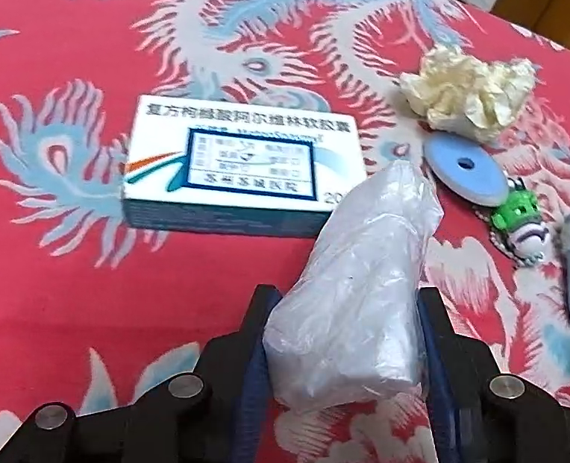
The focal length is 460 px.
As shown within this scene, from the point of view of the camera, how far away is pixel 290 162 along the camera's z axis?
16.7cm

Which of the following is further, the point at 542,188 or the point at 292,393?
the point at 542,188

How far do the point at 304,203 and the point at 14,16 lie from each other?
19.8 cm

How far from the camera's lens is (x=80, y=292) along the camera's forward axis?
0.145 meters

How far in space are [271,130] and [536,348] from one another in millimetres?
141

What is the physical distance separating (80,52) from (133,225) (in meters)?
0.105

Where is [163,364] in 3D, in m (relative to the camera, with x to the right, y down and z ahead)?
(-0.039, 0.042, 0.140)

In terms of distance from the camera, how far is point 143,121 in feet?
0.534

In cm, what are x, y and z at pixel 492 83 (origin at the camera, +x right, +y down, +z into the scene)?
(9.1, -6.4, 18.1)

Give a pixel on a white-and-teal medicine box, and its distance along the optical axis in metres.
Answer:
(234, 170), 0.161 metres

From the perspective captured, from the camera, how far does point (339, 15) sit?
263mm

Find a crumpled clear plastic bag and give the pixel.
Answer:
(354, 289)

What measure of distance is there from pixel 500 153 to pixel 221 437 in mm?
214

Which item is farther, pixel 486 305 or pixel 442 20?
pixel 442 20

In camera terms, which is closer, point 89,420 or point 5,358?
point 89,420

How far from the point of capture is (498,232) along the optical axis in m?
0.196

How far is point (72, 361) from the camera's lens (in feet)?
0.435

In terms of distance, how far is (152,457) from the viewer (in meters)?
0.065

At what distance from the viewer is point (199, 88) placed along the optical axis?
20.4 centimetres
